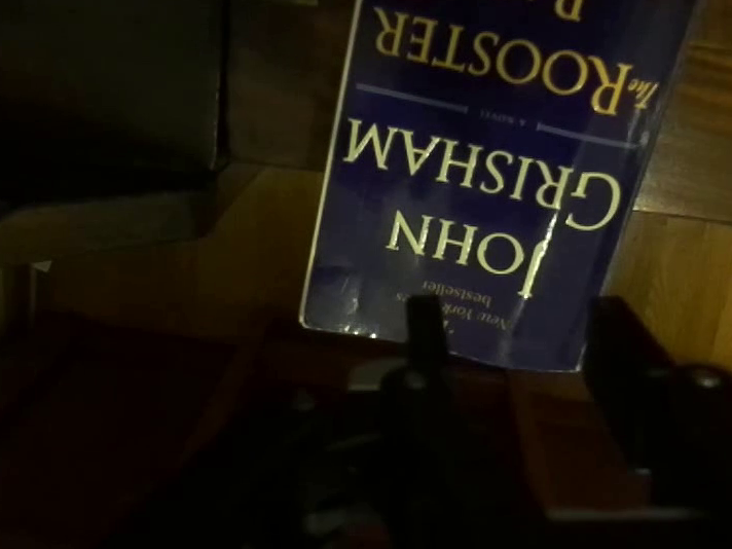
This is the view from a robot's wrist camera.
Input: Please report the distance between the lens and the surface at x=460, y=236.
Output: 25.5 centimeters
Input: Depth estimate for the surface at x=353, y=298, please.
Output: 26.5 centimeters
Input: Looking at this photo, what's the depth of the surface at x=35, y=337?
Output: 115.5 centimeters
